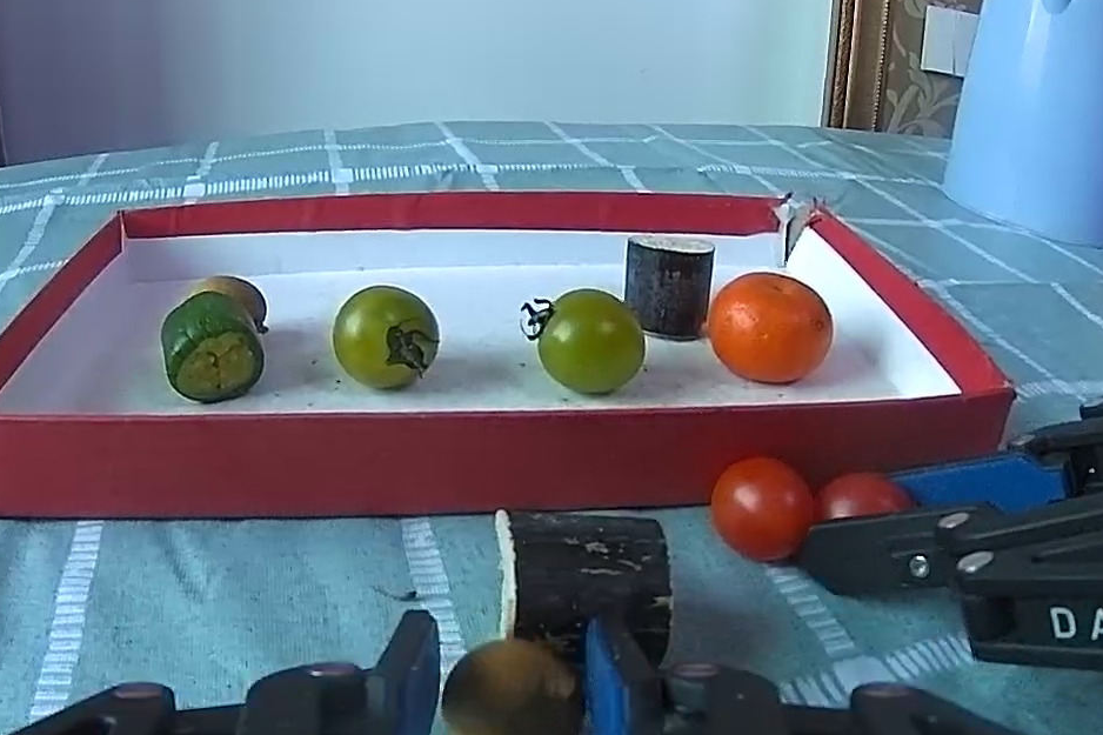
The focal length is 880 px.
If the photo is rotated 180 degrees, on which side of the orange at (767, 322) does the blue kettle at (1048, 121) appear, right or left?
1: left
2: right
1
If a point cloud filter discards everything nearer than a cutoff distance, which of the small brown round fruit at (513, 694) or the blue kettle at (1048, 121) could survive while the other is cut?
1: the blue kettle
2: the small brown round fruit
1
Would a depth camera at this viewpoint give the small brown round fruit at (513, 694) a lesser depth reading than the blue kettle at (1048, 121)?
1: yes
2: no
1
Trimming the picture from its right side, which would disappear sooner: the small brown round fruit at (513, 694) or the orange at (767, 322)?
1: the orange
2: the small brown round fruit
1
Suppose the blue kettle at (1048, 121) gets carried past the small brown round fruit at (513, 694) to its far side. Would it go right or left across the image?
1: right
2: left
2
